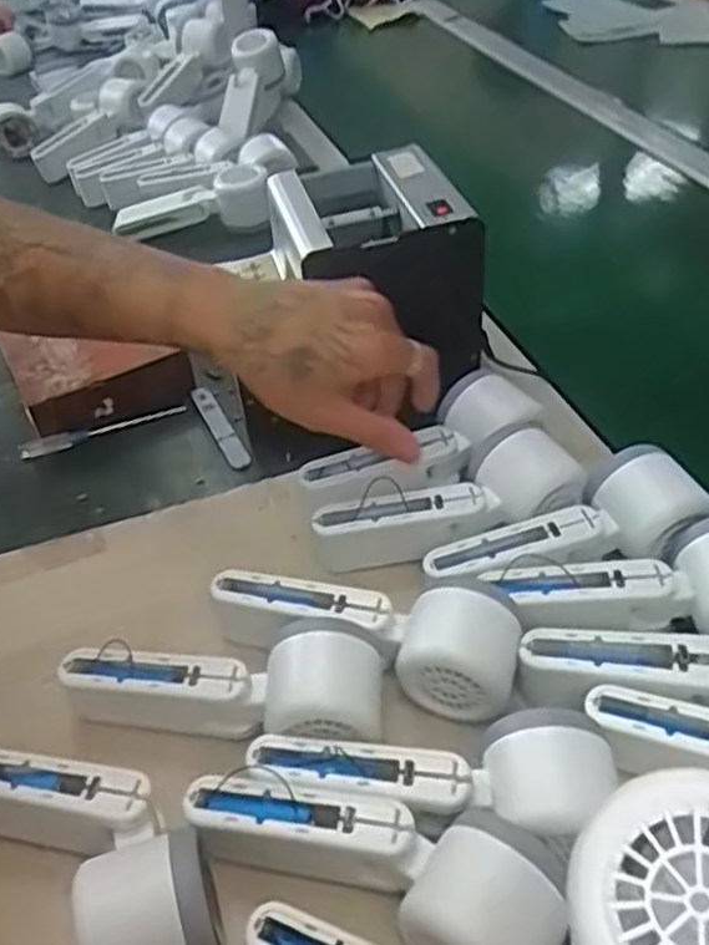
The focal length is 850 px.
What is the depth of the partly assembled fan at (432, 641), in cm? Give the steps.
Edge pixels: (221, 629), (519, 641)
Actual span ≈ 16.4 cm
Span in pixels = √((519 − 221)² + (641 − 629)²) = 298 px
Distance = focal length × actual span ÷ span in pixels = 850 × 16.4 ÷ 298 = 46.8 cm
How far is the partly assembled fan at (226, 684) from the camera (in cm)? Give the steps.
Edge pixels: (59, 680), (382, 680)
Actual span ≈ 16.7 cm
Span in pixels = 382 − 59 = 323 px
Distance = focal length × actual span ÷ span in pixels = 850 × 16.7 ÷ 323 = 43.9 cm
